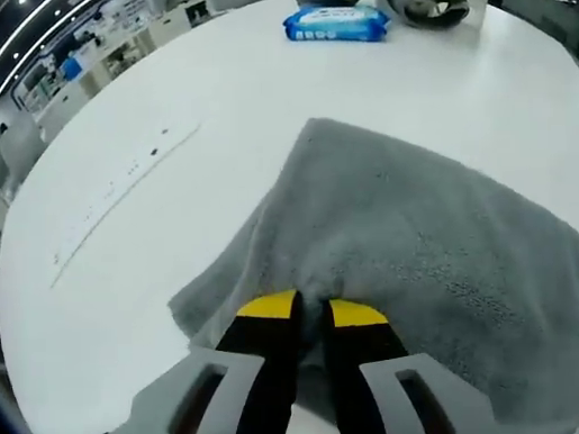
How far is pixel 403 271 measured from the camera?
112mm

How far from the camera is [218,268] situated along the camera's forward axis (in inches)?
5.36

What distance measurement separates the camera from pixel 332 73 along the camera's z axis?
0.239 meters

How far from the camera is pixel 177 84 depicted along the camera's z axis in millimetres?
314

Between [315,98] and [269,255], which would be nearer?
[269,255]

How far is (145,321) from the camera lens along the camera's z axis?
140 mm

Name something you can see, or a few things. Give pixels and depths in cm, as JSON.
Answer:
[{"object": "towel", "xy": [434, 252], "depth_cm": 11.2}, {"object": "blue packet", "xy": [334, 21], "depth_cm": 27.1}, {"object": "white counter", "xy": [164, 106], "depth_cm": 28.3}]

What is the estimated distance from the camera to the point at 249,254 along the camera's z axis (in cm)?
13.2

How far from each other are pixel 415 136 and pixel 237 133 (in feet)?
0.526

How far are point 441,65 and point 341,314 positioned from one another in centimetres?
32.8

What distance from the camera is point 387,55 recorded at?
24.8cm

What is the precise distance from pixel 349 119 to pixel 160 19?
2.479 metres

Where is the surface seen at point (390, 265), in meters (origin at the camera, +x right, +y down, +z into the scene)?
(0.052, 0.026, 0.115)

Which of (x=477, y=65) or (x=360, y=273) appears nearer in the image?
(x=360, y=273)

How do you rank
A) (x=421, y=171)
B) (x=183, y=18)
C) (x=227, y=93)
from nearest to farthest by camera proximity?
(x=421, y=171)
(x=227, y=93)
(x=183, y=18)

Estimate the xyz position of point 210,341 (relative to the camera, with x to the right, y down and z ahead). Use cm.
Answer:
(-4.4, 6.9, 11.4)

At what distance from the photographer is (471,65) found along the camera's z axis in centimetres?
21.9

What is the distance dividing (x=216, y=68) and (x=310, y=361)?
389 millimetres
